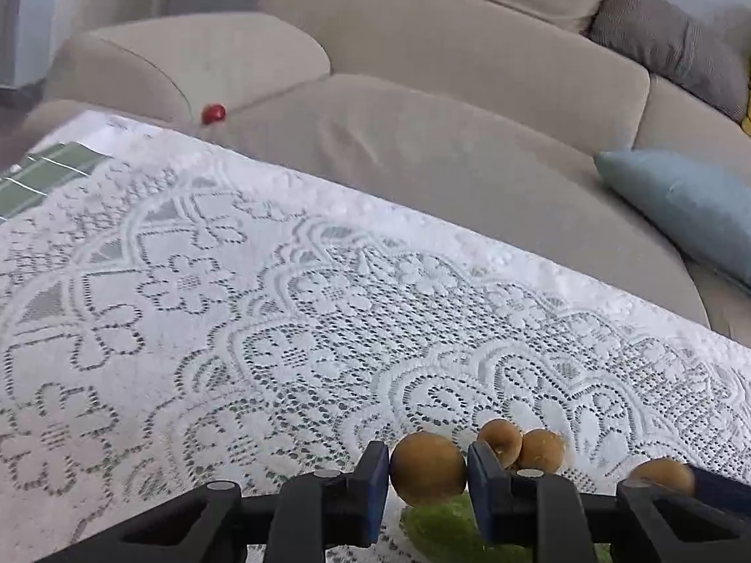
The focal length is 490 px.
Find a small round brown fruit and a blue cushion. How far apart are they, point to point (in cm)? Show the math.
Small round brown fruit: at (429, 472), depth ≈ 14.2 cm
Blue cushion: at (705, 209), depth ≈ 64.6 cm
Offset in the image plane ≈ 48.0 cm
Depth offset = 64.6 − 14.2 = 50.4 cm
Total distance = √(offset in the image plane² + depth offset²) = √(48.0² + 50.4²) = 69.6 cm
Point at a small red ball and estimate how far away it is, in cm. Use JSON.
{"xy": [214, 111], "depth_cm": 56.9}
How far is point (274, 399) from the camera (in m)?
0.242
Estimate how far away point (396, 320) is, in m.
0.330
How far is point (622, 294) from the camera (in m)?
0.486
